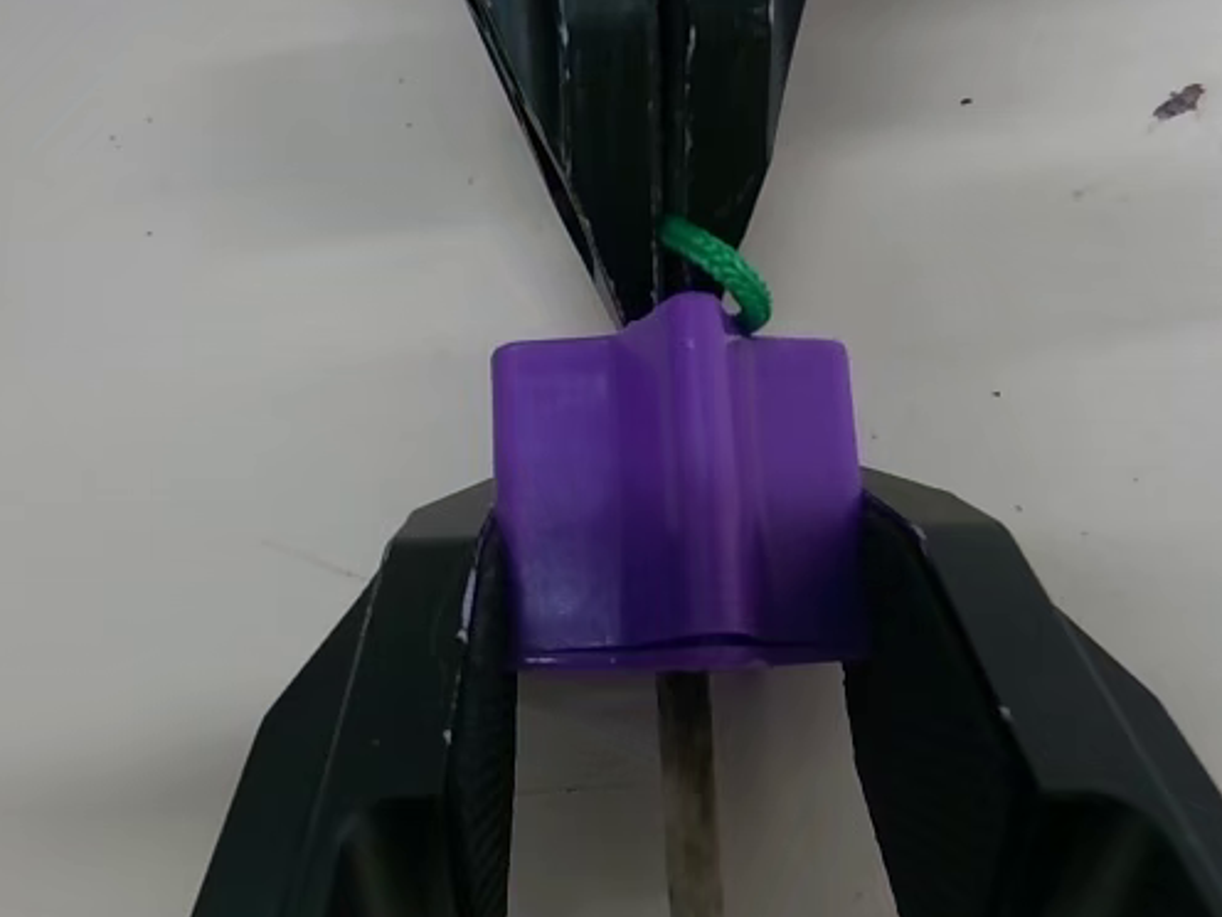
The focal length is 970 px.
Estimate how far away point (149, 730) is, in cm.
9.6
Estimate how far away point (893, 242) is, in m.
0.109
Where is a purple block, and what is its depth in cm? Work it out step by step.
Pixel: (678, 469)
Edges: (670, 300), (685, 669)
Span in pixels = √((685 - 670)² + (669 - 300)²) = 369 px
Real span ≈ 3.0 cm
Distance from the camera = focal length × real span / span in pixels = 970 × 3.0 / 369 = 7.9 cm
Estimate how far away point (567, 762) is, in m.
0.093
